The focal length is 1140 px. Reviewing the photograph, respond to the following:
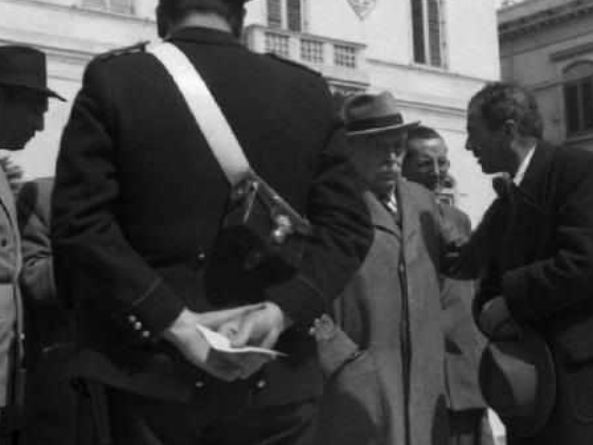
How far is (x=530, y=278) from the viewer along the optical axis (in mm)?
3573

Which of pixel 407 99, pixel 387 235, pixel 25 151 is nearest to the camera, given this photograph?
pixel 387 235

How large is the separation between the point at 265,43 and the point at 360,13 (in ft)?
11.3

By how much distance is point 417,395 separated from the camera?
414 cm

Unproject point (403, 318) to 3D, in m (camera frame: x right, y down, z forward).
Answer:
(0.39, 0.35, 4.19)

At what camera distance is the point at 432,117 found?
2575cm

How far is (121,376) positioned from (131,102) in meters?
0.65

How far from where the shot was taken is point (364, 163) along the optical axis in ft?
14.6

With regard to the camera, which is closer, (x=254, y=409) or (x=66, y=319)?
(x=254, y=409)

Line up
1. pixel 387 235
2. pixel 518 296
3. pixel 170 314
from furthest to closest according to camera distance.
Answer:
pixel 387 235
pixel 518 296
pixel 170 314

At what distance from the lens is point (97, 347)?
2.69 m

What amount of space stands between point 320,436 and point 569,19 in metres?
33.5

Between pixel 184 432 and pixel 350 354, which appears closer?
pixel 184 432

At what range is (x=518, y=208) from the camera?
3.77m

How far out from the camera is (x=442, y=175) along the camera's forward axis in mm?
5825

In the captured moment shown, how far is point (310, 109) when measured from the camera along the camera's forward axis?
9.56 ft

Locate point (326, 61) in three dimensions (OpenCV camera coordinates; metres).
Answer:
(0.61, -3.29, 23.18)

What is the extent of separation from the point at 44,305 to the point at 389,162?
146 centimetres

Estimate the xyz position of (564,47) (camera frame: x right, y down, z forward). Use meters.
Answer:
(8.50, -5.56, 35.96)

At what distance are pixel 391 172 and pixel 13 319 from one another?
1.54 metres

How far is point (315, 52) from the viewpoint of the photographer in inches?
911

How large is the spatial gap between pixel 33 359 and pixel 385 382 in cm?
146

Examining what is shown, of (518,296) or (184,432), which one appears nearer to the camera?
(184,432)
